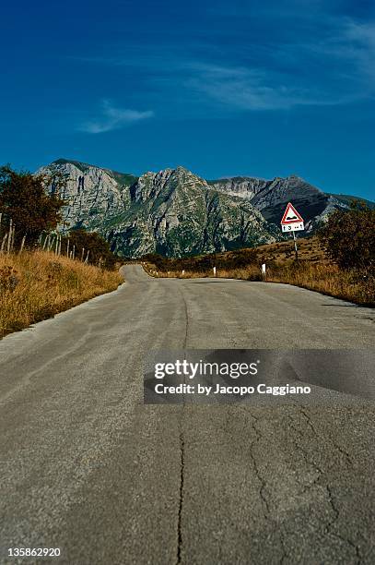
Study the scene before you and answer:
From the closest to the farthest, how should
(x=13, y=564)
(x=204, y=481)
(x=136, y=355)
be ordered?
(x=13, y=564)
(x=204, y=481)
(x=136, y=355)

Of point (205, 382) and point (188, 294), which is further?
point (188, 294)

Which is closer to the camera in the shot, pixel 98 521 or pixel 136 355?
pixel 98 521

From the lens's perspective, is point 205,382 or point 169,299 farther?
point 169,299

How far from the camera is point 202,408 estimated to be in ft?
10.5

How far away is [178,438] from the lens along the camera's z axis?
8.91 feet

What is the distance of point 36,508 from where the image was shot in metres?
2.02

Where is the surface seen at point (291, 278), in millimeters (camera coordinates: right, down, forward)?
(4305, -171, 17406)

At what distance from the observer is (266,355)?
4582mm

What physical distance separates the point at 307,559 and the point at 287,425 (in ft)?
4.07

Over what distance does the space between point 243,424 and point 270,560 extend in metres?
1.27

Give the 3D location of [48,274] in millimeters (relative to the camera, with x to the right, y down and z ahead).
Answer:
(-4857, -273, 14695)

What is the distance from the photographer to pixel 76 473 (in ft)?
7.65

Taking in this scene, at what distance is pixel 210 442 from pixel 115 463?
0.60 m

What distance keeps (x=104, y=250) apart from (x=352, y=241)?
3470 centimetres

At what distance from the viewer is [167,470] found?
232 cm

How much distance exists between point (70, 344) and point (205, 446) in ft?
12.5

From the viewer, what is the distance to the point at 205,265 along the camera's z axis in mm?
52812

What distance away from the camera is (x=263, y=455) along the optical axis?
8.02ft

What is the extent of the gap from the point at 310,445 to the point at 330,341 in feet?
9.70

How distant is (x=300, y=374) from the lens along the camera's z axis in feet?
12.8

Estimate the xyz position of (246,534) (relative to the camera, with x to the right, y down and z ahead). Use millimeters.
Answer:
(248, 1057, 1771)

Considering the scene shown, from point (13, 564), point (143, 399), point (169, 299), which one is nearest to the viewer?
point (13, 564)
